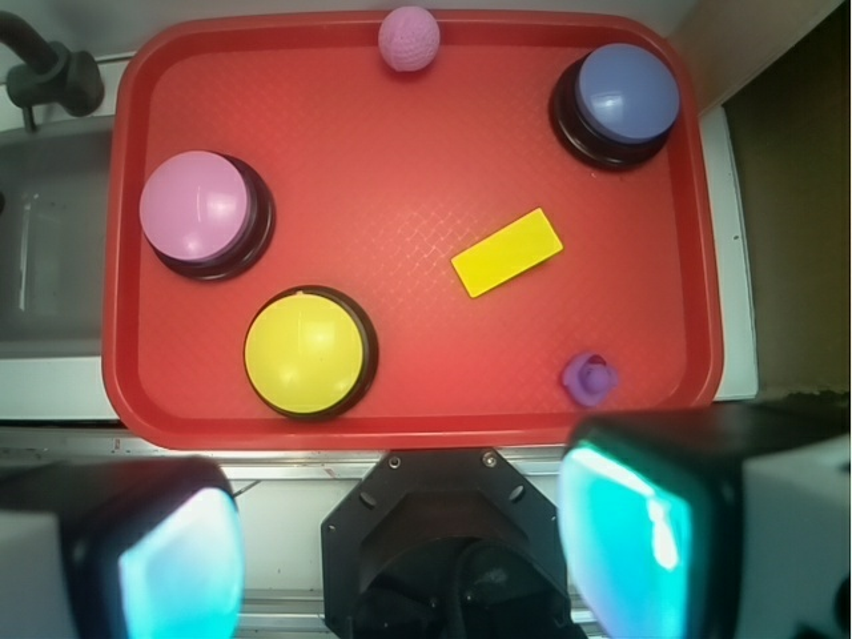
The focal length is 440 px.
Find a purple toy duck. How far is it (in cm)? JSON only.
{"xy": [590, 380], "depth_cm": 28.4}
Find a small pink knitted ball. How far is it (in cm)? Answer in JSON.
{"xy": [410, 40], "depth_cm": 28.0}
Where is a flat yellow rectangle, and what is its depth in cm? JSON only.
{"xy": [509, 253], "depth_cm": 28.3}
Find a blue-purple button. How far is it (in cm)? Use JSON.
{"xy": [621, 101], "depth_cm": 27.3}
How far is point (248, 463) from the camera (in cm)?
28.8
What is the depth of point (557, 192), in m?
0.30
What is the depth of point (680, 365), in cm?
29.7
